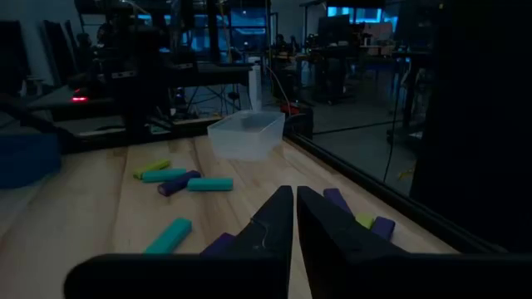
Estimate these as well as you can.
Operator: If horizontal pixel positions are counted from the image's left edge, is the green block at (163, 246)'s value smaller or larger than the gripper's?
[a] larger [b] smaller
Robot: b
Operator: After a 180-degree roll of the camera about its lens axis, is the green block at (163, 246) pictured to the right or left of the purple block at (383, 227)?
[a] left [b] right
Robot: b
